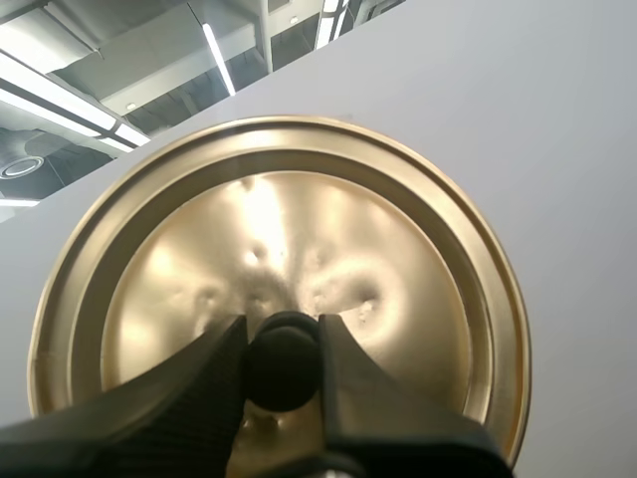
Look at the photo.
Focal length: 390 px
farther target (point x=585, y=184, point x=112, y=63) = point x=112, y=63
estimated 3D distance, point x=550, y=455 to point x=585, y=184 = 28.2 cm
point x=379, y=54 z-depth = 43.2 cm
